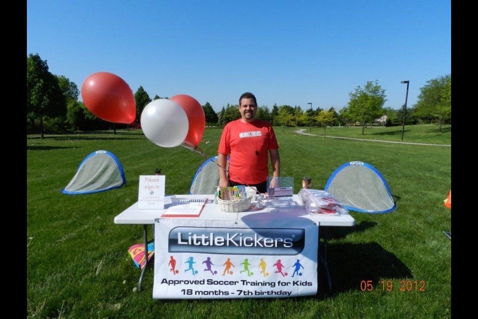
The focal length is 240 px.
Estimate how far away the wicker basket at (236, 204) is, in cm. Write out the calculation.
Endpoints: (217, 204), (251, 204)
Actual size ~ 35.2 cm
Apparent size = 251 - 217 = 34 px
Distance = focal length * actual size / apparent size = 240 * 35.2 / 34 = 248.5 cm
